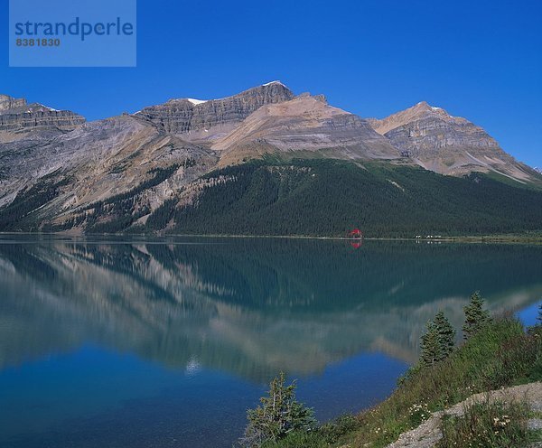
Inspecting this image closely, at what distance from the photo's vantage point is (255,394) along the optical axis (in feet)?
111

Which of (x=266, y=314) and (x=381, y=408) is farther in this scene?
(x=266, y=314)

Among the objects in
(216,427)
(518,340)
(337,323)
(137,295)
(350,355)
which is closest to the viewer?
(518,340)

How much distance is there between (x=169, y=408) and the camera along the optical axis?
1215 inches

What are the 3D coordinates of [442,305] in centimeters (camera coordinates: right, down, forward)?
(2230, 1065, 6975)

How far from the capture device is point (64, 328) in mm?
54719

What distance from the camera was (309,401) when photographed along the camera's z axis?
32094mm

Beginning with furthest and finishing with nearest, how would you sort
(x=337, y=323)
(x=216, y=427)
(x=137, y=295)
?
1. (x=137, y=295)
2. (x=337, y=323)
3. (x=216, y=427)

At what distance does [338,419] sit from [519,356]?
28.6 ft

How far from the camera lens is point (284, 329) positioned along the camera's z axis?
5634cm

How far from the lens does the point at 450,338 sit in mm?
35219

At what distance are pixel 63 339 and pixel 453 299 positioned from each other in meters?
51.1

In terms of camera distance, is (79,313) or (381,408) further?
(79,313)

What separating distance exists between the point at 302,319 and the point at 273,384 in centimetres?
3972

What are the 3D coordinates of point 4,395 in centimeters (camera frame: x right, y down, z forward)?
(-1633, 1047, 3275)

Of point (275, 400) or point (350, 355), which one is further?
point (350, 355)

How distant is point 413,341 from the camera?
51188 mm

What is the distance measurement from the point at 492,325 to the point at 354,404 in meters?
12.0

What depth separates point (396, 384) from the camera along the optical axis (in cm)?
3441

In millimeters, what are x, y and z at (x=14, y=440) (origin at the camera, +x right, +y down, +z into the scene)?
(-12396, 10435, 25828)

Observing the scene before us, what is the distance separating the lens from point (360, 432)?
17734 mm

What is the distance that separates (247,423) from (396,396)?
9.53 meters

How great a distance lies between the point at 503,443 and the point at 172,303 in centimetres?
6520
